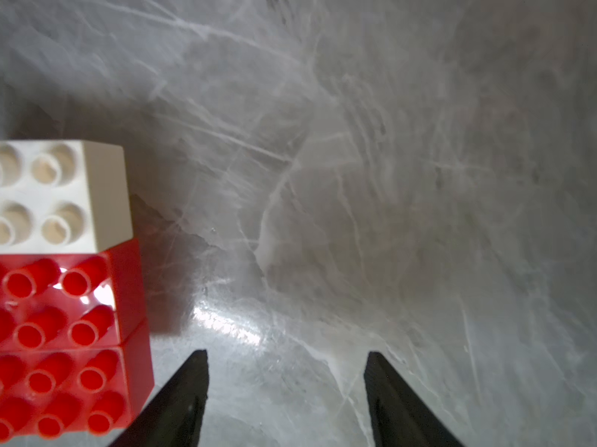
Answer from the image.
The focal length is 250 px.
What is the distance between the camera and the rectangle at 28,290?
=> about 75 mm
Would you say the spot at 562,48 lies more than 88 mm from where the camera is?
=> yes
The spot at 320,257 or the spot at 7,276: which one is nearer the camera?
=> the spot at 7,276
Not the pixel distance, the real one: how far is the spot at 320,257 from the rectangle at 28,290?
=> about 109 mm
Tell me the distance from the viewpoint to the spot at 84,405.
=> about 87 mm
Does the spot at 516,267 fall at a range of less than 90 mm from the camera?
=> no
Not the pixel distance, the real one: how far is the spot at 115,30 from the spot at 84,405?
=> about 137 mm
